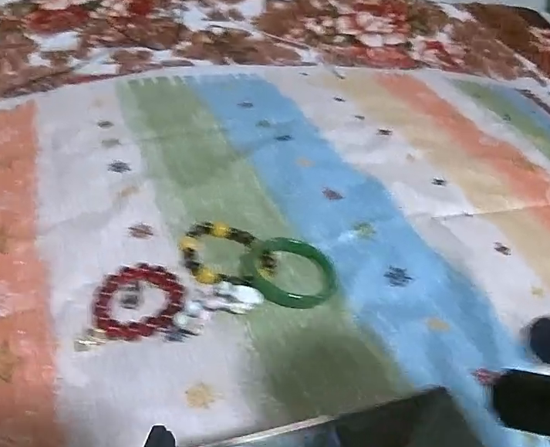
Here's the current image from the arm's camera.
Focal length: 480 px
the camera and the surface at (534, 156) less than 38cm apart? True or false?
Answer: False
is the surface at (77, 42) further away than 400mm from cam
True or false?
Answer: True
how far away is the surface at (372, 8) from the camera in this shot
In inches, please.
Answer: I'd estimate 39.3in.
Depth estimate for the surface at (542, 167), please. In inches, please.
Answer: Around 25.2in.
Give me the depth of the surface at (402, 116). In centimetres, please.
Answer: Its depth is about 68.1cm.
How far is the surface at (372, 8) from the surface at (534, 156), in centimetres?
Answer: The distance is about 53.3cm.
